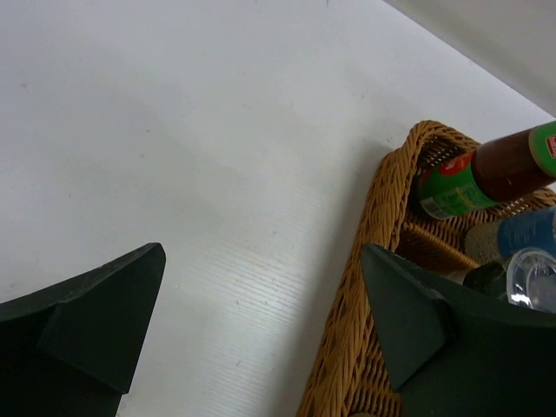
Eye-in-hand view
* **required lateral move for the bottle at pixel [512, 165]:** right
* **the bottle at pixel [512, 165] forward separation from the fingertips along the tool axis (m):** 0.105
